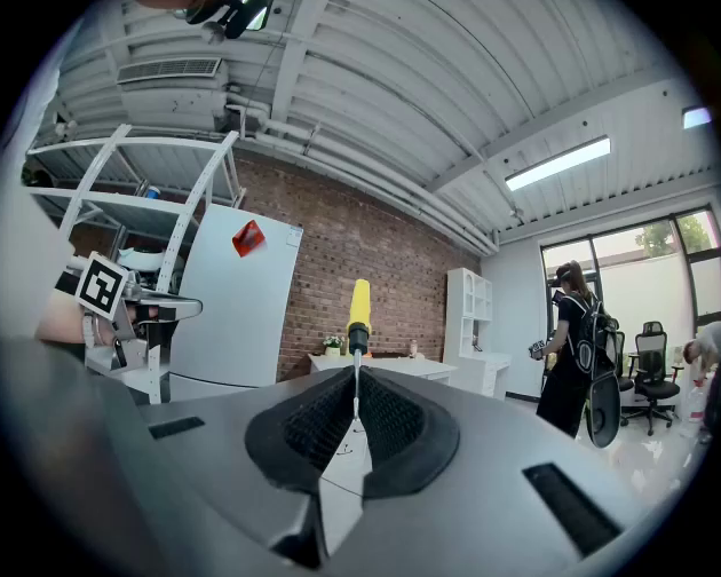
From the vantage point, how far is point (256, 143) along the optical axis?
45.84 inches

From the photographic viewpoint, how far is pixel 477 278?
227.7 centimetres

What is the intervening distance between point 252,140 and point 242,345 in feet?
5.714

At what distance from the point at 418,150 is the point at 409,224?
0.908 m

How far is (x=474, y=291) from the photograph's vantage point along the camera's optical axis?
2188 mm

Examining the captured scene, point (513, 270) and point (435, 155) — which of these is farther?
point (513, 270)

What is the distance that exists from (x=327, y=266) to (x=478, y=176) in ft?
6.936

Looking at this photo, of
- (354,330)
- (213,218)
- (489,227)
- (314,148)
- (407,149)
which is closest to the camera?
(354,330)

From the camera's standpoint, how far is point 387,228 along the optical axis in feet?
6.448

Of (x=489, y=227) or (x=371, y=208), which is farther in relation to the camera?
(x=489, y=227)

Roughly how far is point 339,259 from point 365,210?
69.4cm

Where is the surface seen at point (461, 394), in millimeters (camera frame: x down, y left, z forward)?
(51, -48, 68)

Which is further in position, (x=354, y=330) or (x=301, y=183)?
(x=301, y=183)

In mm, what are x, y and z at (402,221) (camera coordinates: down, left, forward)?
(-857, -536, 2097)

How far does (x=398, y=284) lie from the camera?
1.948 m

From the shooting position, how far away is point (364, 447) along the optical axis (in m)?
0.863

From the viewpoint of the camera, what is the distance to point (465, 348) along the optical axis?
77.82 inches

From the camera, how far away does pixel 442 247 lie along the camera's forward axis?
95.93 inches

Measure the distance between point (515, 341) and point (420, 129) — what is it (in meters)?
3.152

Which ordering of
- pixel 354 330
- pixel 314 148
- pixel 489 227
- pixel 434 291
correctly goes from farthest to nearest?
pixel 489 227 → pixel 434 291 → pixel 314 148 → pixel 354 330

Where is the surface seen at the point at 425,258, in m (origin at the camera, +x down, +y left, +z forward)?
(-0.404, -0.865, 2.213)

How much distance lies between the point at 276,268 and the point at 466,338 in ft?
7.497

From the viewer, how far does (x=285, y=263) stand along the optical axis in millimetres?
832
